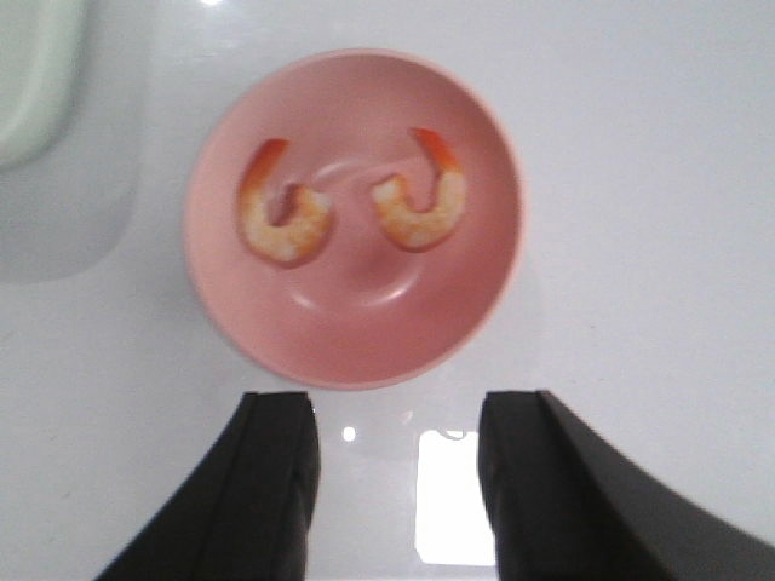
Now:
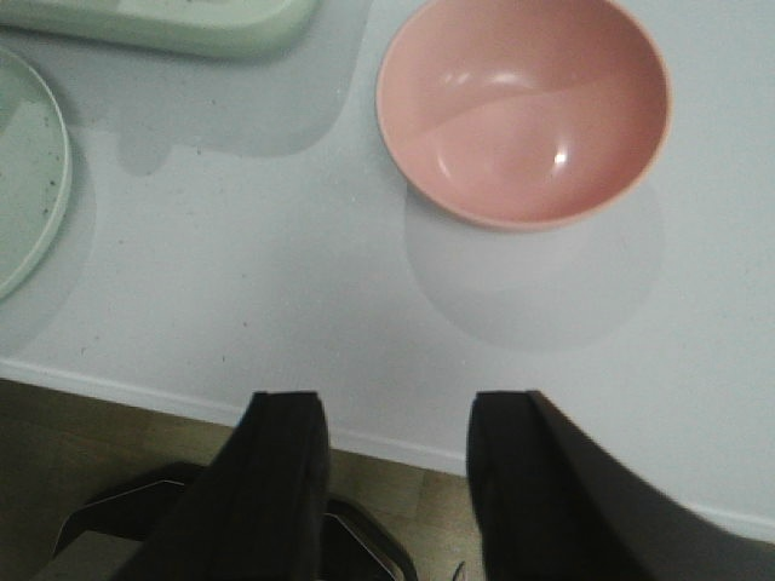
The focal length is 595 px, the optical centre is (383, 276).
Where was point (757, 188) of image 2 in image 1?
[596, 228]
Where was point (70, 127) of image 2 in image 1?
out of view
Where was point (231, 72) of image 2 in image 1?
out of view
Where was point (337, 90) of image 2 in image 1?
[124, 183]
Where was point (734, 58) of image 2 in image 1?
[562, 76]
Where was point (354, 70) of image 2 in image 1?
[139, 155]
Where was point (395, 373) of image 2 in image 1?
hidden
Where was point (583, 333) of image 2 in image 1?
[436, 422]
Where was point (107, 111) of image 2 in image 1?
out of view
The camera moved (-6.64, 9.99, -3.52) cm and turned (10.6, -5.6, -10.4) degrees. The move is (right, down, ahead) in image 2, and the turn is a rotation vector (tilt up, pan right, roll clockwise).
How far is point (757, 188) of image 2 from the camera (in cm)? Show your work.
Same point in image 1: (596, 228)
Lens distortion: small
Without the rotation = (596, 228) rotated by (-10.6, 5.6, 10.4) degrees = (661, 385)
Shift in y = 385 - 188 = 197 px
Pixels from centre = 385 - 276 = 109 px
Depth = (focal length * move down - pixels from centre * move ahead) / shift = (595 * 9.99 - 109 * (-3.52)) / 197 = (5944.05 - (-383.68)) / 197 = 6327.73 / 197 = 32.1 cm
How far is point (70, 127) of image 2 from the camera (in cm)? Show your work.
Same point in image 1: out of view, so can't triangulate
Depth by eye ≈ 35.0 cm
